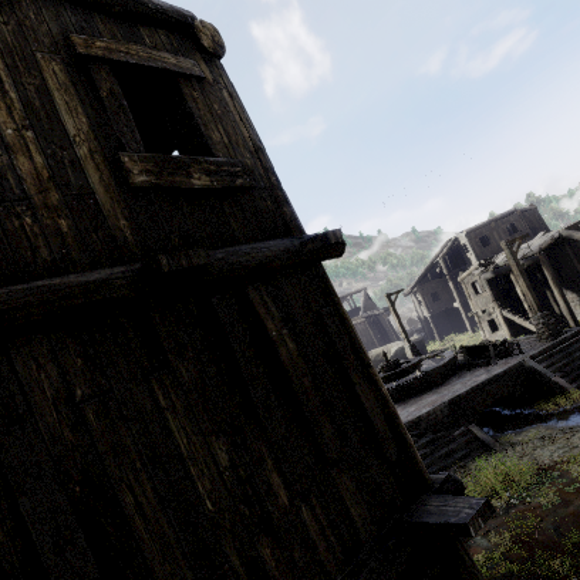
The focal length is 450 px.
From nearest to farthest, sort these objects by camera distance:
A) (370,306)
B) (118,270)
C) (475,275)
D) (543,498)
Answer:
1. (118,270)
2. (543,498)
3. (475,275)
4. (370,306)

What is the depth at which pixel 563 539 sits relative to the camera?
32.3ft

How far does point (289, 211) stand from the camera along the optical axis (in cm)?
479

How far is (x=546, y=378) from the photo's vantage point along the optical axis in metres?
18.1

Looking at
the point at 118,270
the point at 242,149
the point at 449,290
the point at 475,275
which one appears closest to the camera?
the point at 118,270

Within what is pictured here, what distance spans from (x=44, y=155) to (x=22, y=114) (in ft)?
1.14

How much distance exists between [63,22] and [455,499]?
5379 millimetres

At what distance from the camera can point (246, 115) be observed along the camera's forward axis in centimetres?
497

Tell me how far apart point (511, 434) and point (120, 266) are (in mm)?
16481

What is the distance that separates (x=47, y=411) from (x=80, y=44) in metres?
2.96

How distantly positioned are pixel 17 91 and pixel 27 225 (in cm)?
111

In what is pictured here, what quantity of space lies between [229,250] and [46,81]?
191 centimetres

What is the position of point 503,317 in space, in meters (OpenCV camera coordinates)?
(14.10, 1.92, 31.38)

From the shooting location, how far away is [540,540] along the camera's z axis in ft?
32.6

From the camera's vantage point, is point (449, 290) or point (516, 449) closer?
point (516, 449)

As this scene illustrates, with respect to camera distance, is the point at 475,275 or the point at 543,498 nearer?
the point at 543,498

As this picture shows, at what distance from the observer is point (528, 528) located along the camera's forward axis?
10.4 m

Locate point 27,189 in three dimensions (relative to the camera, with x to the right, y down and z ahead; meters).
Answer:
(-1.79, -0.68, 3.00)

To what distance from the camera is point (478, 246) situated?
1604 inches

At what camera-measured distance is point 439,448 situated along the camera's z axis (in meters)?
15.8

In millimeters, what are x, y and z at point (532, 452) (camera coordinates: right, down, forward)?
(7228, 4928, 14066)

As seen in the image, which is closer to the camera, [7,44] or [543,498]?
[7,44]

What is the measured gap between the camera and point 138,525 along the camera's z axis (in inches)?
102
